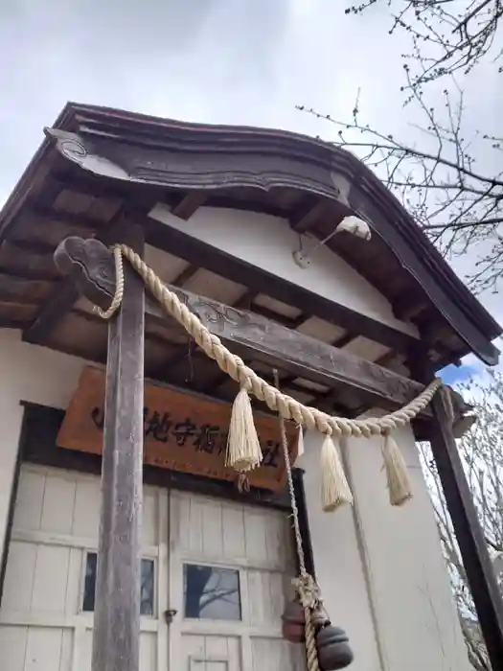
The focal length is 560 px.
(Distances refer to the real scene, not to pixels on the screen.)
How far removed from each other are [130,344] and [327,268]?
71.3 inches

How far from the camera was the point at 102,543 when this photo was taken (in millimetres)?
1840

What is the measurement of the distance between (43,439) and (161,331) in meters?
0.91

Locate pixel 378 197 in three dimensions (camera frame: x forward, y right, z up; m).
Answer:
(3.50, 0.79, 0.86)

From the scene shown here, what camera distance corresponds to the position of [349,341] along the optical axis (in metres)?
4.02

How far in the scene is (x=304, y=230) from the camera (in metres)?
3.64

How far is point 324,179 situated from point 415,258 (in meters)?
0.87

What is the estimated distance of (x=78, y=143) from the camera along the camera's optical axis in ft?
7.43

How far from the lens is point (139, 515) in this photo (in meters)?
1.91

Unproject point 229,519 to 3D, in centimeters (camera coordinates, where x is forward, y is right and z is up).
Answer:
(382, -15, -125)

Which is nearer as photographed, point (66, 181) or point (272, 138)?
point (66, 181)

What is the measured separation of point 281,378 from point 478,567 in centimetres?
173

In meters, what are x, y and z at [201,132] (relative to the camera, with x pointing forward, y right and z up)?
(2.67, -0.24, 0.96)

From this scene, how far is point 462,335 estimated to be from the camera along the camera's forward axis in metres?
3.84

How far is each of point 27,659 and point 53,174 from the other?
227 cm

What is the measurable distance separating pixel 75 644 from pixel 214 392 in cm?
174

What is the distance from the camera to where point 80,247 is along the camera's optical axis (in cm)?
234

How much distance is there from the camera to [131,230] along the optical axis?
8.55ft

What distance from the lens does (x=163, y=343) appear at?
11.4 ft

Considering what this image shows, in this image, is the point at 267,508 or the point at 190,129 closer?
the point at 190,129

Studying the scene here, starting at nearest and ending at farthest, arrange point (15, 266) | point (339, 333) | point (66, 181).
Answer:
1. point (66, 181)
2. point (15, 266)
3. point (339, 333)

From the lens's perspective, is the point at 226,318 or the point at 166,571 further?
the point at 166,571

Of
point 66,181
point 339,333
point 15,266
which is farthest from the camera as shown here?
point 339,333
